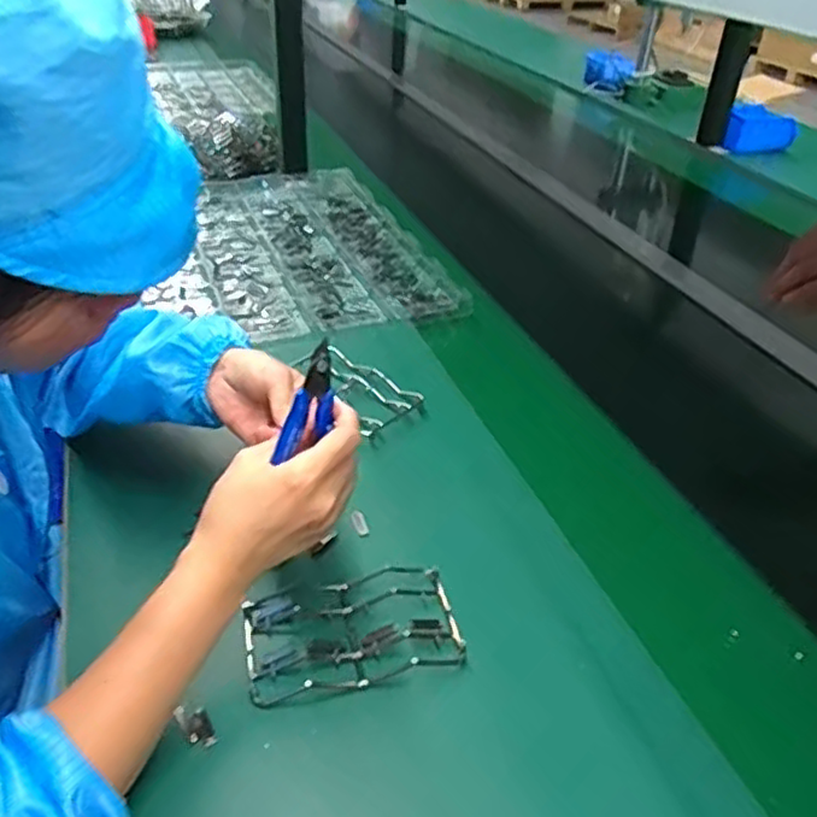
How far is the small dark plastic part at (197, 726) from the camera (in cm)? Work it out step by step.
Opposite edges: (181, 705), (205, 747)
Actual size ≈ 3.1 cm
Size in pixels = √((205 - 181)² + (747 - 705)²) = 48 px
Focal length ≈ 750 px
Distance = focal length · actual size / size in pixels = 750 · 3.1 / 48 = 48.4 cm
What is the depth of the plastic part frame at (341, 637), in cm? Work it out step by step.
Opposite edges: (244, 655), (453, 612)
Actual size ≈ 15.2 cm
Size in pixels = √((453 - 244)² + (655 - 612)²) = 213 px
Distance = focal length · actual size / size in pixels = 750 · 15.2 / 213 = 53.5 cm
